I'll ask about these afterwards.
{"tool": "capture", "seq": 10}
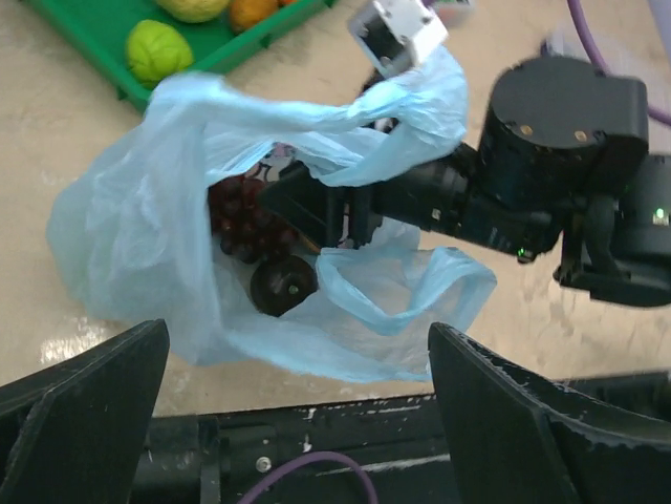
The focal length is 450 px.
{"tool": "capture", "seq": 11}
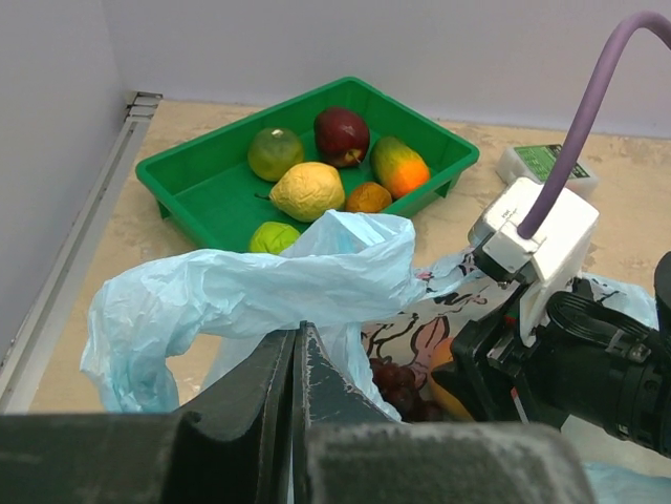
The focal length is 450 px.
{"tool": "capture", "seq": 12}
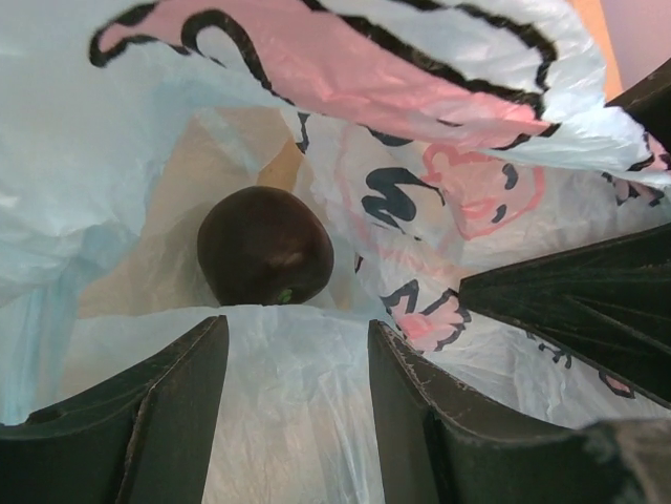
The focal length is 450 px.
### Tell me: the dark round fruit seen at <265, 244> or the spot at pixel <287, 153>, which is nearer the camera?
The dark round fruit seen at <265, 244>.

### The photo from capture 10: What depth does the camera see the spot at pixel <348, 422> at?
Around 451 mm.

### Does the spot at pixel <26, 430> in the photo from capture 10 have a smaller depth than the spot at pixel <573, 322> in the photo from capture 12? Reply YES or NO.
YES.

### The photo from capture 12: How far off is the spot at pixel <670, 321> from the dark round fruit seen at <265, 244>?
Around 153 mm.

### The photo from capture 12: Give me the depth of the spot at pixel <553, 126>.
Around 108 mm.

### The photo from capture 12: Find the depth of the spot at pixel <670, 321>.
Around 139 mm.

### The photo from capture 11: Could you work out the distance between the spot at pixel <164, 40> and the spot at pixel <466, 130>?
Around 496 mm.

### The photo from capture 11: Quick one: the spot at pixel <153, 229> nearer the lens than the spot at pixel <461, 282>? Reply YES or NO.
NO.

